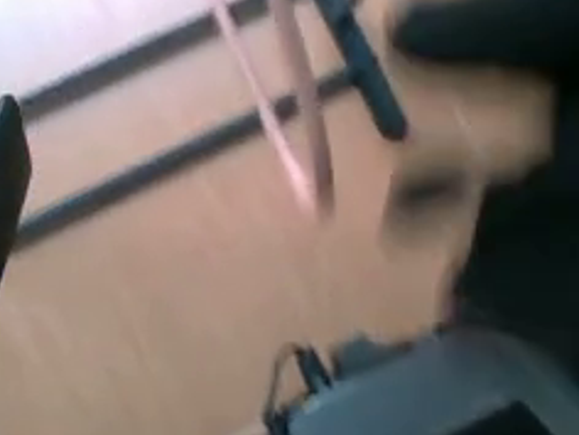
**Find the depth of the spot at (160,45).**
It's 119.0 centimeters away.

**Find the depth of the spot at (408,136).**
It's 124.0 centimeters away.

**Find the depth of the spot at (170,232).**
It's 117.8 centimeters away.

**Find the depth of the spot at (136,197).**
It's 117.5 centimeters away.

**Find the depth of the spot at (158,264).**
It's 117.3 centimeters away.

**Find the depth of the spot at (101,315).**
It's 115.8 centimeters away.

